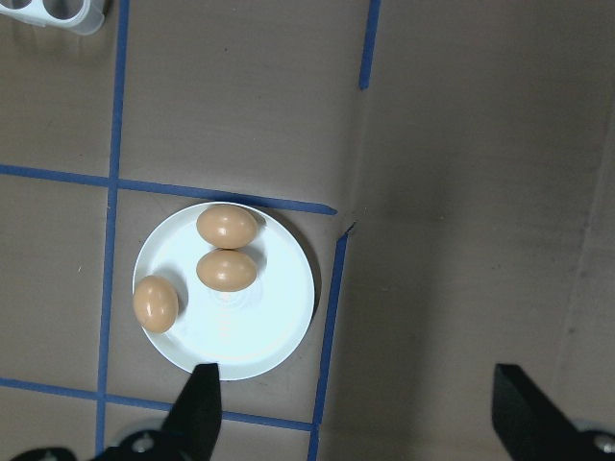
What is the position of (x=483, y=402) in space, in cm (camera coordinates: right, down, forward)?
(17.7, 17.7, 45.7)

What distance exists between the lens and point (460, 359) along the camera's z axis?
45.2 cm

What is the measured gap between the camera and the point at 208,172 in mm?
440

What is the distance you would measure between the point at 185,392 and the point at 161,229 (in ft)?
1.11

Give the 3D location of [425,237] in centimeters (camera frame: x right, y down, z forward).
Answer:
(11.1, 0.7, 43.6)

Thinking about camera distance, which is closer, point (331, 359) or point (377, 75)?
point (377, 75)

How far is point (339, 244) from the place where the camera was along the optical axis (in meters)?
0.44

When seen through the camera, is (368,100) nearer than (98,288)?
Yes

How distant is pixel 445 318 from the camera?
0.45 meters

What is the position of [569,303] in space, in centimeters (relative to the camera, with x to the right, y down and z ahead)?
(25.4, 7.1, 43.7)

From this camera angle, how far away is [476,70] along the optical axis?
1.349 ft

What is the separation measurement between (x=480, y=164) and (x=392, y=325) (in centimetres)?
17.9

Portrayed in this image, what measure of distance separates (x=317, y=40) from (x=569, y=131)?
0.25m

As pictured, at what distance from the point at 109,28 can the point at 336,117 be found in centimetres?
23.5

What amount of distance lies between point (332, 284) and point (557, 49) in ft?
0.99

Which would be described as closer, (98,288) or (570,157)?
(570,157)

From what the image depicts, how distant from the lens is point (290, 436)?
474 millimetres

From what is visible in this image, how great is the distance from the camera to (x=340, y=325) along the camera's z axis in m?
0.45

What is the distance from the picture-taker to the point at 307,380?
46.4cm

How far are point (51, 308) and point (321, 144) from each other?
1.093ft

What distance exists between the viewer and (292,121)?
1.404 ft
